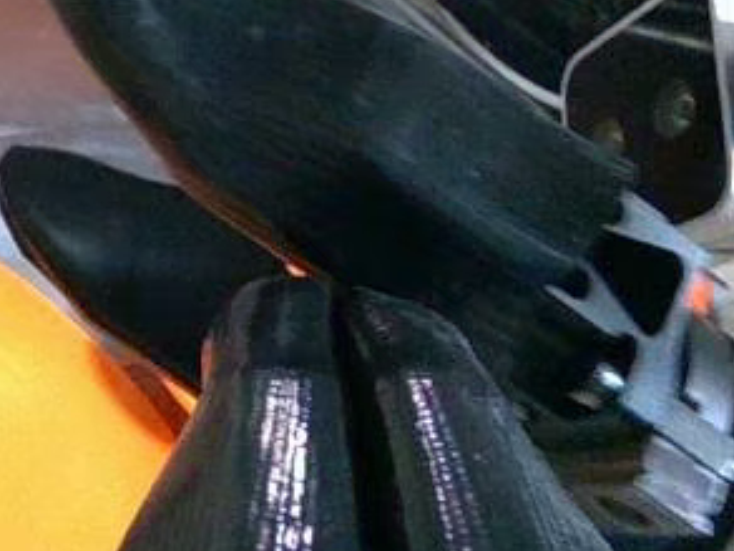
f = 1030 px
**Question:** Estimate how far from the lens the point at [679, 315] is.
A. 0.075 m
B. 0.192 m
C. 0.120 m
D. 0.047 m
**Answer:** C. 0.120 m

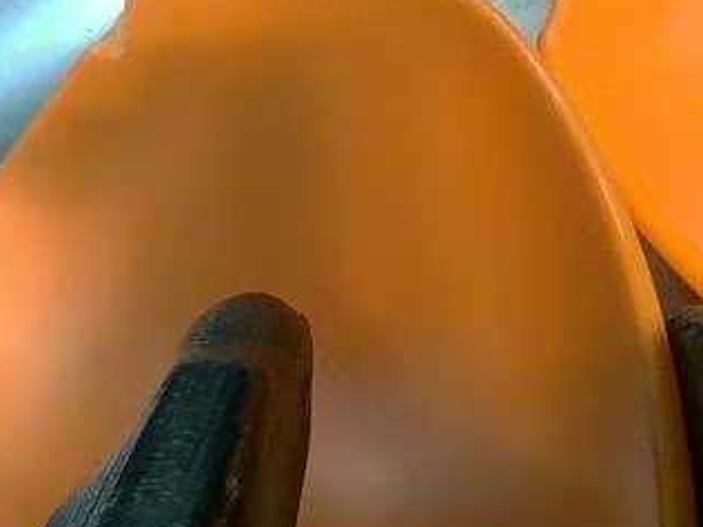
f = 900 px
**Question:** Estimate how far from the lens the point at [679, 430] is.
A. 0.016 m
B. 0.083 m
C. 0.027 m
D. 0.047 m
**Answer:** B. 0.083 m

